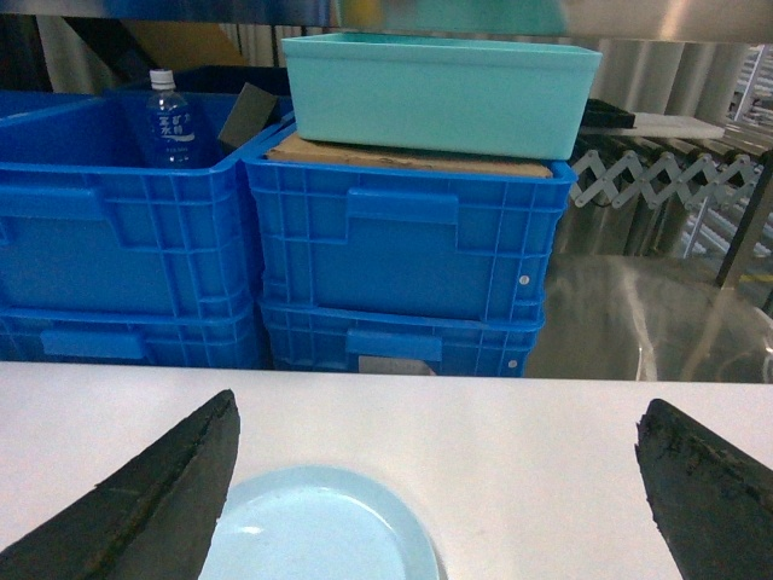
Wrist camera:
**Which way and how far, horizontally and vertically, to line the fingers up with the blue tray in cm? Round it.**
left by 7 cm, then down by 25 cm

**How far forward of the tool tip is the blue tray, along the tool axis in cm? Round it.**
14 cm

